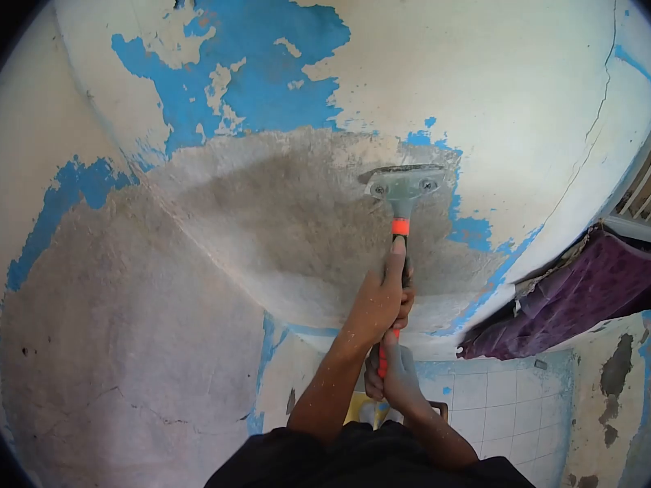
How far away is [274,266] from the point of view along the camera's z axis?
0.63m

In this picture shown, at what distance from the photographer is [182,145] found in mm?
320

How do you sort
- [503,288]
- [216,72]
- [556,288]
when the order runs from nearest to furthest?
1. [216,72]
2. [556,288]
3. [503,288]

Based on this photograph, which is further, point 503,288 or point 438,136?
point 503,288

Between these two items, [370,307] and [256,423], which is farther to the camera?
[256,423]

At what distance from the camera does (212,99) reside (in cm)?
25.0

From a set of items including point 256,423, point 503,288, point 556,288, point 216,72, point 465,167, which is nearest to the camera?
point 216,72

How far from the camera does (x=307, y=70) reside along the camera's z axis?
0.21 metres

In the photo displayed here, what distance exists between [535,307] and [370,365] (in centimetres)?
43.1

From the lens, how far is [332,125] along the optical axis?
0.889ft

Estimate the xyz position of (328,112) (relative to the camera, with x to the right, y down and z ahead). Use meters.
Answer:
(0.002, -0.149, 0.256)

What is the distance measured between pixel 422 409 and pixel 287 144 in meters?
0.41

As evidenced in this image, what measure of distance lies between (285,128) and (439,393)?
6.594 feet

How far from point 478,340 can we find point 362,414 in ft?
2.79

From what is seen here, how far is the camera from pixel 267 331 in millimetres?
1012

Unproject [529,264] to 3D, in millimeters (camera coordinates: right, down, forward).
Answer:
(465, 43, 433)

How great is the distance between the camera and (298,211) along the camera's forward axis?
0.42 meters

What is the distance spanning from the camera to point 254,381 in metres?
0.86

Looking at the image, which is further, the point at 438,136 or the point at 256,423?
the point at 256,423

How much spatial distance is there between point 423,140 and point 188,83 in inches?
11.76

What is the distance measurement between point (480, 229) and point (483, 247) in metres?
0.06

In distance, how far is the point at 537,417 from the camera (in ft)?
3.84

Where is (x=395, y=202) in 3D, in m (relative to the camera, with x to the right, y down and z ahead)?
(0.086, -0.052, 0.296)
